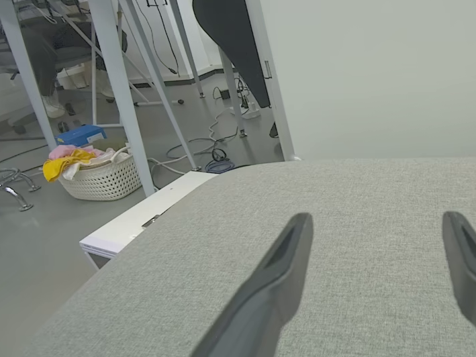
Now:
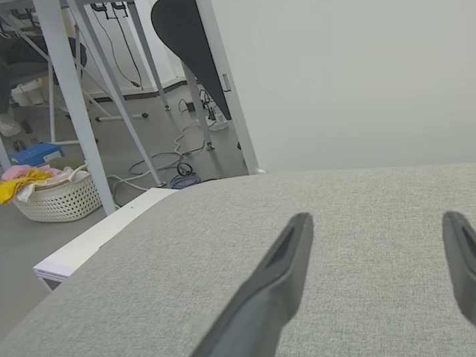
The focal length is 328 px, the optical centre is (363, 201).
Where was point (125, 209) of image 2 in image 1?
[164, 190]
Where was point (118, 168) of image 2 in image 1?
[156, 152]
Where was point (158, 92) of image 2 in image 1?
[194, 79]
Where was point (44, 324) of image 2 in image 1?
[102, 293]
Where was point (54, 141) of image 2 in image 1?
[95, 123]
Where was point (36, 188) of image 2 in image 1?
[81, 167]
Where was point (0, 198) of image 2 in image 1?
[47, 176]
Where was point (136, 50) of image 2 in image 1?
[174, 38]
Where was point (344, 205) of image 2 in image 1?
[389, 193]
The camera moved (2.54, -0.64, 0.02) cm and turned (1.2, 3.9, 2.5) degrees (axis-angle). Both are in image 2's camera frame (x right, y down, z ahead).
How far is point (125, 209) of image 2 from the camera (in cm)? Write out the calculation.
In image 1: (164, 190)
Lens distortion: small
With the camera's turn undone = (164, 190) rotated by (-1.2, -3.9, -2.5) degrees = (132, 206)
Disparity in x = 132 - 125 = 7 px, too small to triangulate
Estimated depth: about 81.9 cm
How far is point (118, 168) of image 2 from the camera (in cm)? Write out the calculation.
In image 1: (156, 152)
Lens distortion: small
With the camera's turn undone = (156, 152) rotated by (-1.2, -3.9, -2.5) degrees = (122, 167)
Disparity in x = 122 - 118 = 4 px, too small to triangulate
Estimated depth: about 152.0 cm
